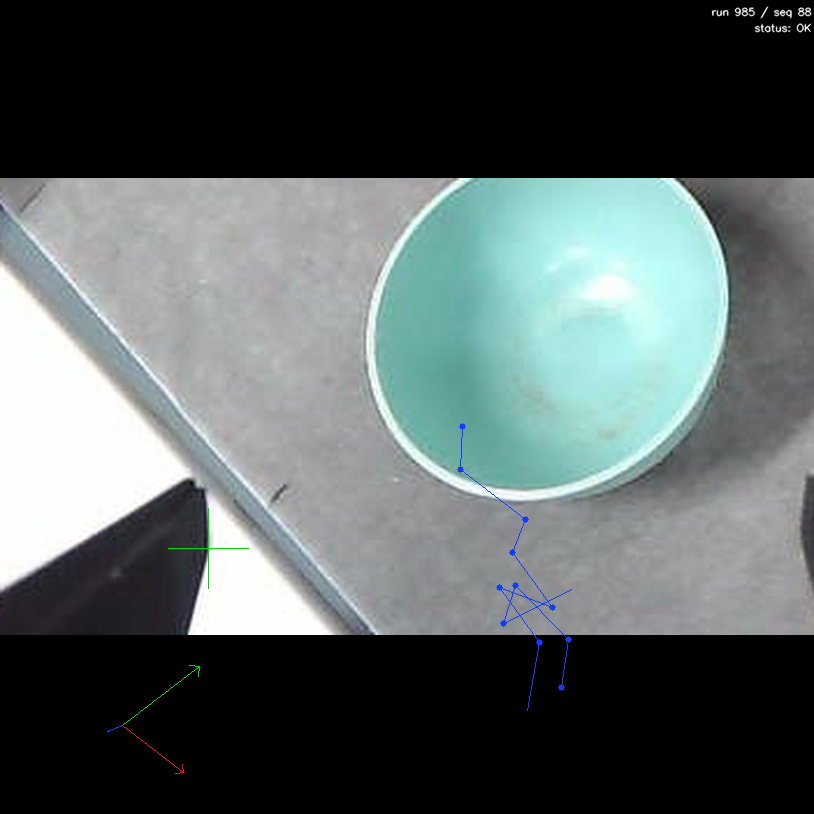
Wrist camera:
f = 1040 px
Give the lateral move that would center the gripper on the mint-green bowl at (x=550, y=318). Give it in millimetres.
right by 16
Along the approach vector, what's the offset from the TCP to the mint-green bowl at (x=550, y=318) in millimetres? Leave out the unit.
242
